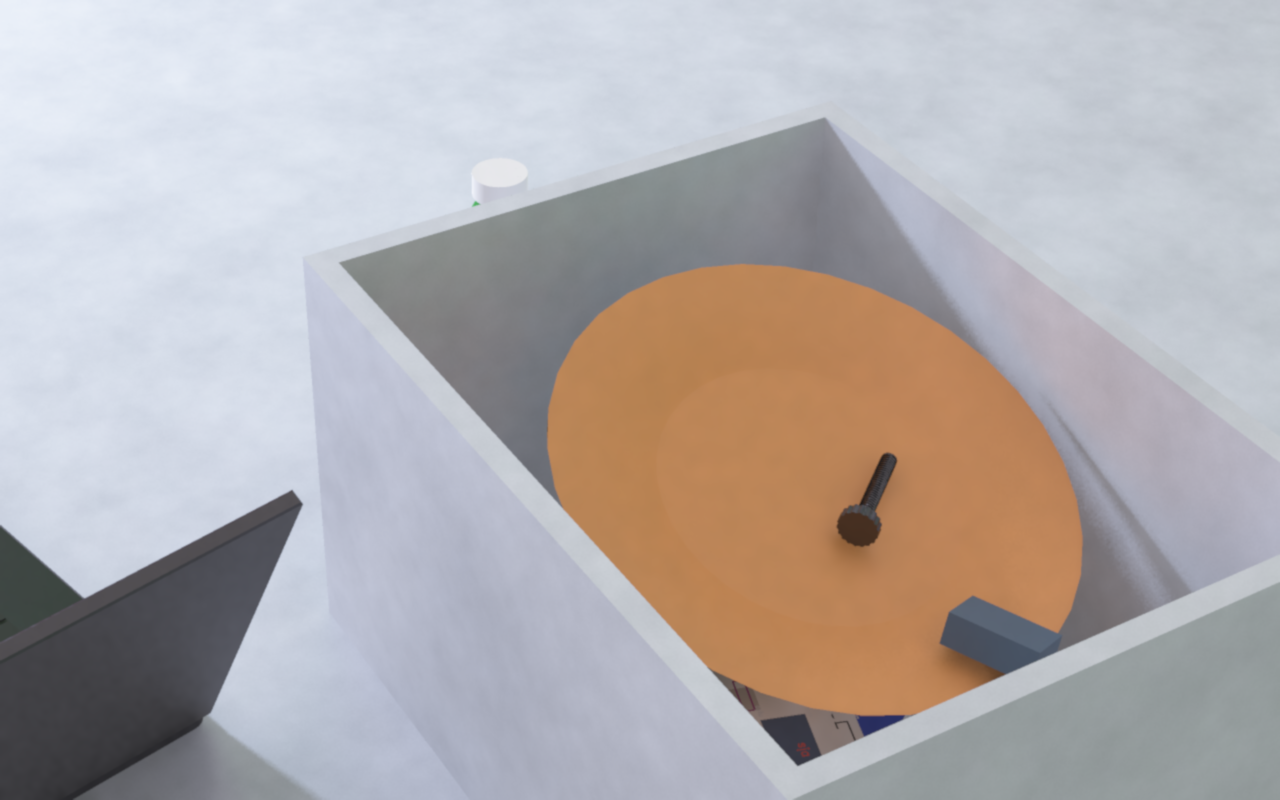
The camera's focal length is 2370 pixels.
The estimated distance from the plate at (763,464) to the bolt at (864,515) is 56 millimetres.
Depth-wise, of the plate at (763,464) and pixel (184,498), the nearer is the plate at (763,464).
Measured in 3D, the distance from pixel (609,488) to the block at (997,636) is 177 millimetres.
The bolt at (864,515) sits 1037 millimetres from the camera.
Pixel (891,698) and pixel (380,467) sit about 266 millimetres from each other.
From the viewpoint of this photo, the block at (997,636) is 993 millimetres away.
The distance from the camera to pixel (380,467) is 1096 millimetres.
